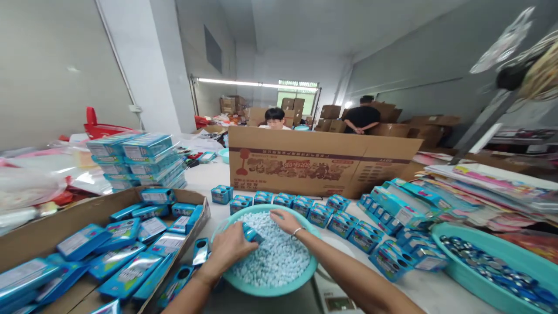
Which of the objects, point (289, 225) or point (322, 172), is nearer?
point (289, 225)

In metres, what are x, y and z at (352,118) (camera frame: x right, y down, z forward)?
(1.622, -1.094, 2.858)

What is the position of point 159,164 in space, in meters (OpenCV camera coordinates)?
(-0.506, 0.042, 0.604)

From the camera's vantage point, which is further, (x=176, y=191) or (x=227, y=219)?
(x=176, y=191)

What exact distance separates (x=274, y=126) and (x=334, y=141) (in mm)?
722

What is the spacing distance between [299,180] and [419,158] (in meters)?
0.987

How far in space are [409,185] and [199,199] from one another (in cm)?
95.7

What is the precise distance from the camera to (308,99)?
7.496 metres

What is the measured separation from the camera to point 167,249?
0.438 metres

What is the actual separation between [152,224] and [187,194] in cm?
17.9

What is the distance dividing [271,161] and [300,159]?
152 millimetres

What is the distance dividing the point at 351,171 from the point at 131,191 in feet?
3.416

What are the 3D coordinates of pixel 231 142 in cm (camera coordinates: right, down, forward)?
(-20.9, -9.5, 66.6)

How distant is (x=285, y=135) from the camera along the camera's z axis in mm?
648

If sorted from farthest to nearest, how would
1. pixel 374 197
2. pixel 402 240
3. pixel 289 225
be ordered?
1. pixel 374 197
2. pixel 402 240
3. pixel 289 225

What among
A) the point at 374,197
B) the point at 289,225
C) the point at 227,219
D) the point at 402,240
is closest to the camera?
the point at 289,225

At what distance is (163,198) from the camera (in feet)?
1.804

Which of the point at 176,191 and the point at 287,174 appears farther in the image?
the point at 287,174

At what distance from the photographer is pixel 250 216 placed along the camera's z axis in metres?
0.536

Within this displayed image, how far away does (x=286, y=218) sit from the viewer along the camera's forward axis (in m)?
0.452

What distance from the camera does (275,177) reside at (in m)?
0.766

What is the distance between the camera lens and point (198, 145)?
1.500m

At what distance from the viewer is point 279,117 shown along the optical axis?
1.227m
